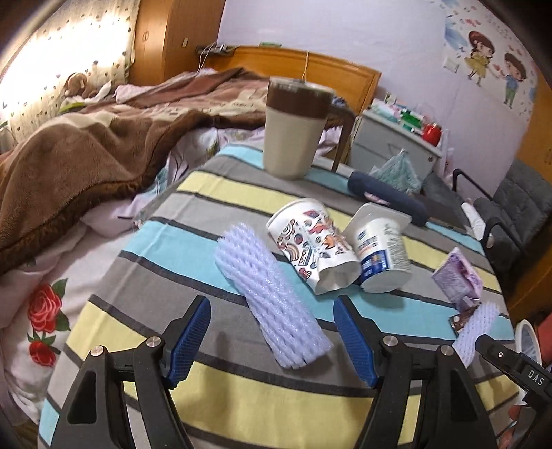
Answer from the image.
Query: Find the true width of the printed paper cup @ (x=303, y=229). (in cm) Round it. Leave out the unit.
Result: 5
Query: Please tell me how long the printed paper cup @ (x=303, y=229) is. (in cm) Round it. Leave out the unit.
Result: 9
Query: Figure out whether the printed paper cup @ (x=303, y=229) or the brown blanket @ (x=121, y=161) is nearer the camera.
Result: printed paper cup
